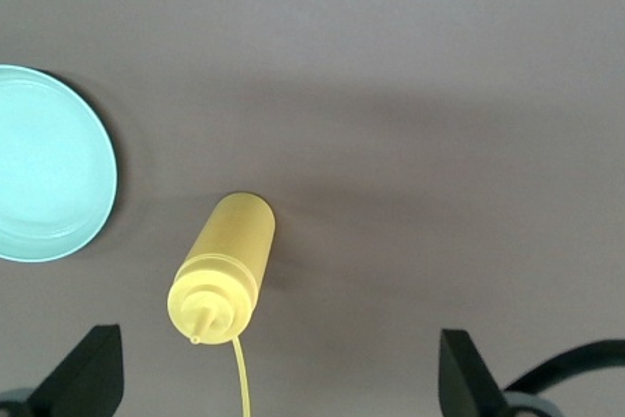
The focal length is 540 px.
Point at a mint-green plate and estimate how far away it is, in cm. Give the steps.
Location: (16, 156)
Edge pixels: (16, 67), (16, 260)
Size in pixels = 260 - 67 = 193 px
Real size ~ 19.9 cm
Distance from the camera = focal length * real size / size in pixels = 540 * 19.9 / 193 = 55.7 cm
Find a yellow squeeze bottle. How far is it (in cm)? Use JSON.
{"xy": [214, 292], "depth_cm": 37.9}
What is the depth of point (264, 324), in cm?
57.5
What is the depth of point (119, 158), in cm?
53.8
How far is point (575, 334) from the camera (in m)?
0.56
